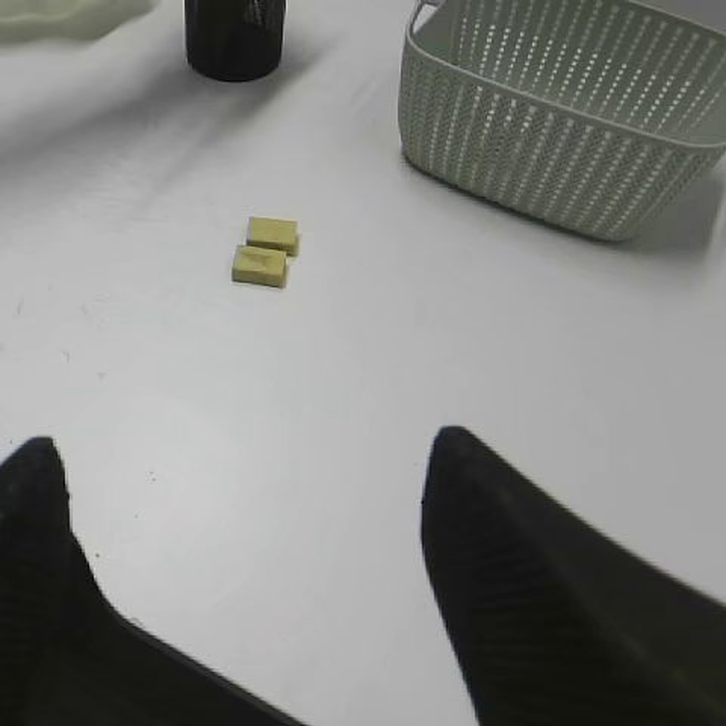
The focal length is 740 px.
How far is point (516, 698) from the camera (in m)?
0.089
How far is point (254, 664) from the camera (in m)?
0.317
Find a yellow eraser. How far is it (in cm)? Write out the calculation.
Location: (256, 265)
Opposite edges: (235, 263), (286, 269)
Size in pixels = sqrt((286 - 235)^2 + (269 - 263)^2) = 51 px
Physical size: about 3.1 cm
Depth = focal length * physical size / size in pixels = 740 * 3.1 / 51 = 45.0 cm
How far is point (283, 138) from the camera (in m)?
0.538
